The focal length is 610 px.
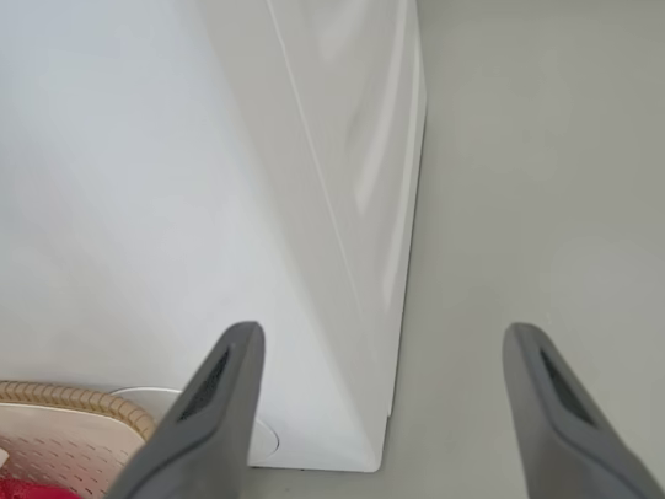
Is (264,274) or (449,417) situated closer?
(264,274)

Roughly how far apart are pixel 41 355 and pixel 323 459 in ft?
0.617

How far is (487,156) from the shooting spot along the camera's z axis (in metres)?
0.663

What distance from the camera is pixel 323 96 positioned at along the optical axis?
0.287m

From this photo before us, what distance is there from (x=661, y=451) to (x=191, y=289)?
1.143 ft

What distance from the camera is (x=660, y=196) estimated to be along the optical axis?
1.890 feet

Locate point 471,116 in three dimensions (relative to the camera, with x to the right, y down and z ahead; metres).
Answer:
(0.162, -0.157, 0.719)

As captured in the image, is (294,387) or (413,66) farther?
(413,66)

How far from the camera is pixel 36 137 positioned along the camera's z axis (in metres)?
0.222

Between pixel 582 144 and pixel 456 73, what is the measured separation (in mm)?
210

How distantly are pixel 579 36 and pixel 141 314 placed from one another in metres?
0.721

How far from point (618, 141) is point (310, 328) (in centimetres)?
49.8

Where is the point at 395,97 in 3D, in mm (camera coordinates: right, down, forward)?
(51, -126, 509)

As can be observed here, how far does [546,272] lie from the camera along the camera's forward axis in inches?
21.25

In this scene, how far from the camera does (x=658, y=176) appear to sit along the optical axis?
1.947ft

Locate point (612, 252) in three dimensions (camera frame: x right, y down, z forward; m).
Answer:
(0.254, 0.003, 0.539)

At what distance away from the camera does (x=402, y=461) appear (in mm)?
442

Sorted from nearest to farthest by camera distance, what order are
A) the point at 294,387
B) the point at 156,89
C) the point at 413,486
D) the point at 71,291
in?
the point at 156,89 < the point at 71,291 < the point at 294,387 < the point at 413,486

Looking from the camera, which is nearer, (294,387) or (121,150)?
(121,150)

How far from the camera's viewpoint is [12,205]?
0.251m

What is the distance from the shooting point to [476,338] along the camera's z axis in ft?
1.657

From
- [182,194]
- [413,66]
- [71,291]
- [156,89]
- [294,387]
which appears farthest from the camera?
[413,66]

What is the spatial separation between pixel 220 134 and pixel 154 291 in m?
0.104
